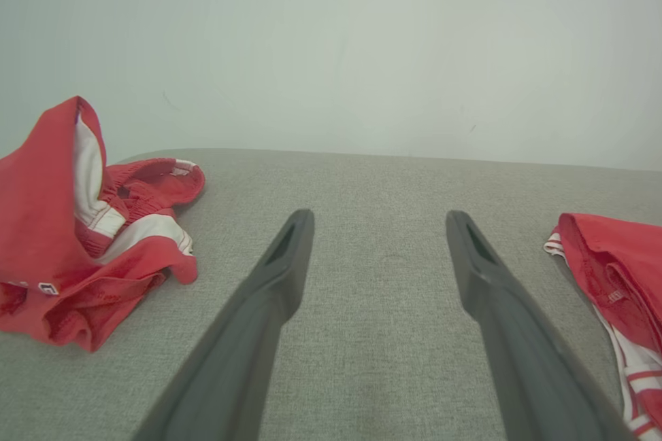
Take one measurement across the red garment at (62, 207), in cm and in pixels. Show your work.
True span ≈ 12.0 cm
Edge pixels: (16, 150), (138, 302)
Span in the image = sqrt((138 - 16)^2 + (302 - 150)^2) = 195 px
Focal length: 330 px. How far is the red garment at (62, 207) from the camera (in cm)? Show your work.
Depth = focal length * true span / span in the image = 330 * 12.0 / 195 = 20.3 cm
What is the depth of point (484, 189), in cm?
39.5
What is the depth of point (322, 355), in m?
0.207
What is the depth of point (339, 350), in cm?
21.0
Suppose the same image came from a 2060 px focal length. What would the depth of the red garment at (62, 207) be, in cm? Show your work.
Depth = focal length * true span / span in the image = 2060 * 12.0 / 195 = 126.8 cm
